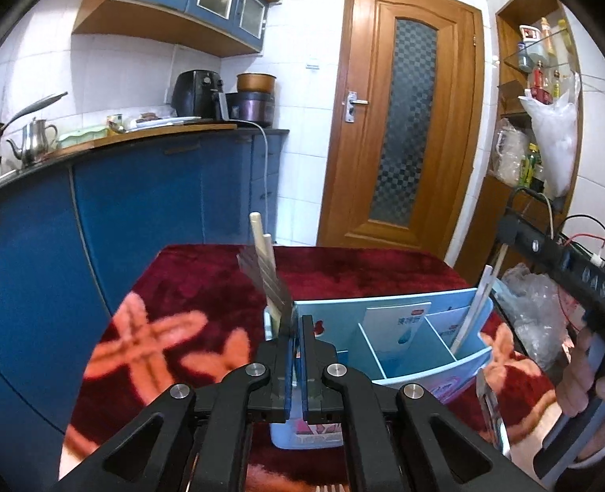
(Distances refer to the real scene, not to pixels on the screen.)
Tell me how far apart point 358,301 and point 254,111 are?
1.287 m

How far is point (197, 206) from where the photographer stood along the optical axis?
2.661 ft

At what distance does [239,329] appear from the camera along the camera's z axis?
0.256 m

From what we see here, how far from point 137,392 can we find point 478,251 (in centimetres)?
138.7

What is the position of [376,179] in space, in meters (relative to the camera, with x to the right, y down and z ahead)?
(0.417, -0.380, 1.307)

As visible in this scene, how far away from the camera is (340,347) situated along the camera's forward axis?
172 millimetres

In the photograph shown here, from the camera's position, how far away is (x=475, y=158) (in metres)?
1.105

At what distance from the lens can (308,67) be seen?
1175 mm

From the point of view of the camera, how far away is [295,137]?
1394mm

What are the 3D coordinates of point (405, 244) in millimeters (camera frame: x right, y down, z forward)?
(639, -13, 1424)

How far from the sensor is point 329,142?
1.328 m

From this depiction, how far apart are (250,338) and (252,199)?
1.062m

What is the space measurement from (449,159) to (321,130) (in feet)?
2.524

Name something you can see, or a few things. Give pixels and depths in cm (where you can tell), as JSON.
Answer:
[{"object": "metal fork", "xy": [268, 284]}, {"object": "pale chopstick", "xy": [260, 236]}, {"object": "wooden door", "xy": [403, 125], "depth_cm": 114.8}, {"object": "red floral cloth", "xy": [209, 304], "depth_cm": 28.4}, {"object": "light blue divided organizer box", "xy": [423, 363], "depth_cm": 16.9}]

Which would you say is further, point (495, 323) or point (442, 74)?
point (442, 74)

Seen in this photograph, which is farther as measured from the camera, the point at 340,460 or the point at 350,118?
the point at 350,118

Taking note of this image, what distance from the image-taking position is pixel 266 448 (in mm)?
144

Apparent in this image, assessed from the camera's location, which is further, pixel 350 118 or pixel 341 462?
pixel 350 118
